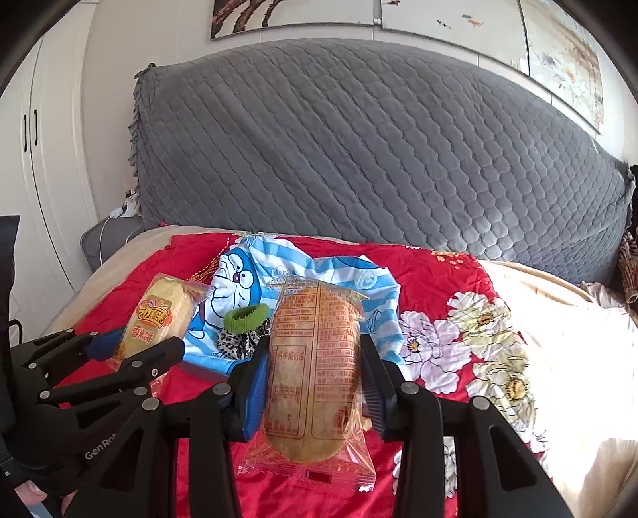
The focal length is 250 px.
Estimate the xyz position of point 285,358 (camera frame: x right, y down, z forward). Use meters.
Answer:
(-0.013, 0.033, 0.098)

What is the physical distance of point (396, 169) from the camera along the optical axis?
0.554m

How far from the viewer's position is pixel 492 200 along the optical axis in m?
0.533

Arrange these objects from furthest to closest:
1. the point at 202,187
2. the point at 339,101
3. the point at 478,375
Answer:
1. the point at 202,187
2. the point at 339,101
3. the point at 478,375

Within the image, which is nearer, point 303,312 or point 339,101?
point 303,312

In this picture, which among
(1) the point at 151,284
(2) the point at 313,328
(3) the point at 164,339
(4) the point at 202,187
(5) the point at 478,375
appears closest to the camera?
(2) the point at 313,328

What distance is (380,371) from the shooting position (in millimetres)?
86

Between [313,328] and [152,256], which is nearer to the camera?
[313,328]

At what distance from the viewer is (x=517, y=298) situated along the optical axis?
0.396 metres

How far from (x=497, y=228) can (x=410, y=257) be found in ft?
1.115

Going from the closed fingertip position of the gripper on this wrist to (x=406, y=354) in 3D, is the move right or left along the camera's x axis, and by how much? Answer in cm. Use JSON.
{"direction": "right", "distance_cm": 13.0}

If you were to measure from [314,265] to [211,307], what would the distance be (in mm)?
190

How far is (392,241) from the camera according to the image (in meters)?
0.640

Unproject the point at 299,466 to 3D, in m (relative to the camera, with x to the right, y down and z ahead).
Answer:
(-0.007, 0.075, 0.076)

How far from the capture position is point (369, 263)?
0.383 meters

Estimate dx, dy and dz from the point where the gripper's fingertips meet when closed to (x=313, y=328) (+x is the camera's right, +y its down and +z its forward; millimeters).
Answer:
(-3, -15, -25)

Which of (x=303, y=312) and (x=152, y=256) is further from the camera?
(x=152, y=256)

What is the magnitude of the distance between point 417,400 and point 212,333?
0.353 meters

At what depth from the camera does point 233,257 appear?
424 mm

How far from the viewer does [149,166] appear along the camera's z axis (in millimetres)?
623

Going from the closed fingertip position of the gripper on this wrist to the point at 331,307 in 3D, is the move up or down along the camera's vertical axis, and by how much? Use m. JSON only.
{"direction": "up", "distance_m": 0.024}

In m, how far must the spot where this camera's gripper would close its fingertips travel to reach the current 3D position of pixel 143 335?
0.122

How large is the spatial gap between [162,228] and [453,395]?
2.808 feet

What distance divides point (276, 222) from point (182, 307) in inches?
21.35

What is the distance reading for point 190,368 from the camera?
0.290 meters

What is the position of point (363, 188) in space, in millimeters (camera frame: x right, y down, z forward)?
(119, -231, 592)

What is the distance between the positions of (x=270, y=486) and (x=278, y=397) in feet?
0.670
